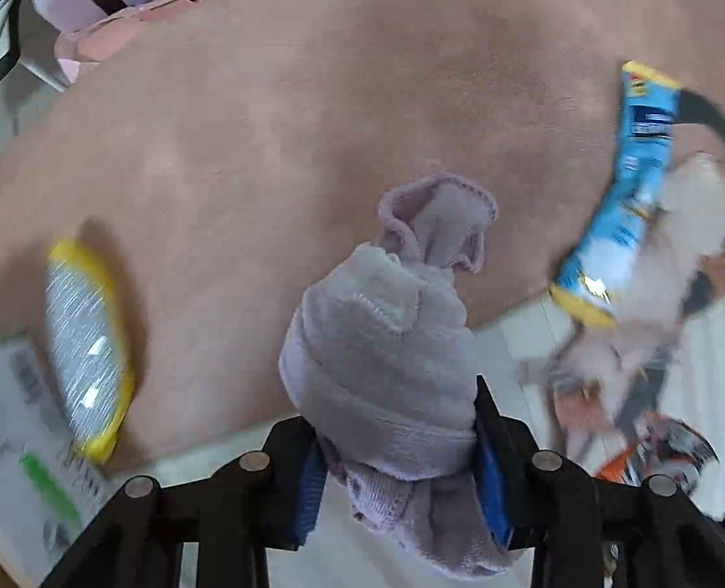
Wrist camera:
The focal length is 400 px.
| the surface at (x=242, y=431) distance from lens | 217 millimetres. |
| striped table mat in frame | NO. |
| the pink rug at (x=329, y=57) depth | 189 millimetres. |
| closer one (the surface at (x=347, y=579), the lilac knitted garment) | The lilac knitted garment. |
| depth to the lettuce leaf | Not in view. |
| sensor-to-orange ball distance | Not in the image. |
| distance camera to the yellow-rimmed silver packet | 178 millimetres. |
| estimated depth of the surface at (x=449, y=580) | 239 millimetres. |
